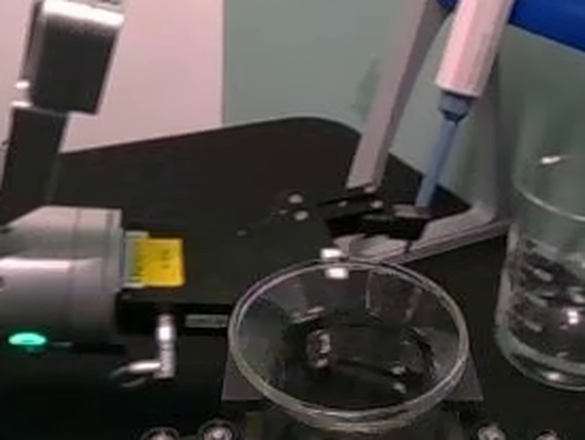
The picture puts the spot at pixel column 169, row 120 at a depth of 1.14 m.
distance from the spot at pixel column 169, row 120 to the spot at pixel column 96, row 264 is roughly 0.81 m
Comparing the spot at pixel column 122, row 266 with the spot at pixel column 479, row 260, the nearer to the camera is the spot at pixel column 122, row 266.
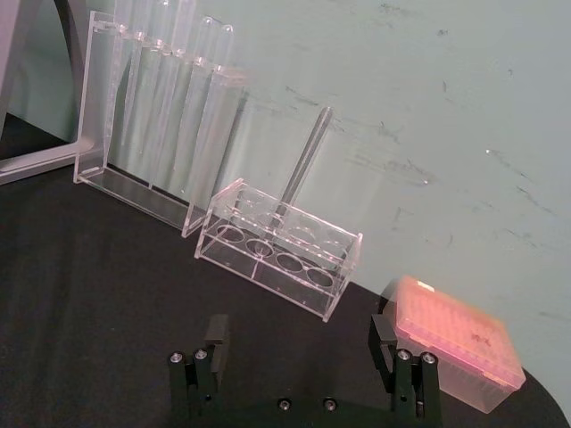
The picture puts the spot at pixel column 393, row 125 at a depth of 0.36 m.
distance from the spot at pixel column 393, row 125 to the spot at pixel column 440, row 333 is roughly 0.21 m
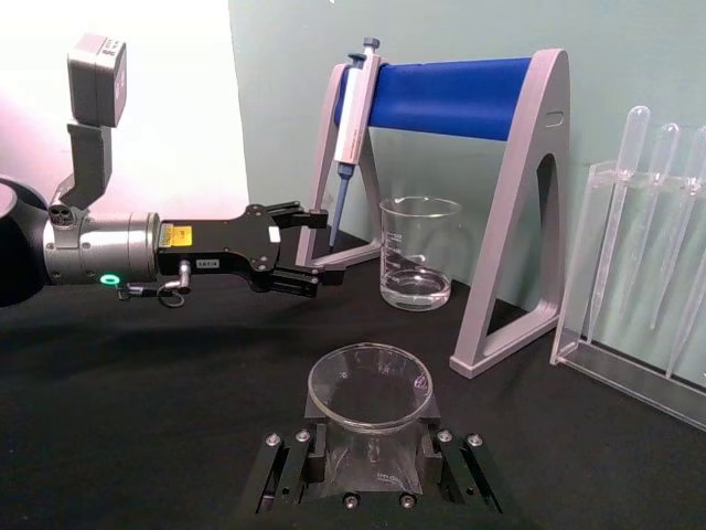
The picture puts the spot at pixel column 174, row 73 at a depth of 0.94 m.
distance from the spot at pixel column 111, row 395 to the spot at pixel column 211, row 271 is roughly 0.14 m
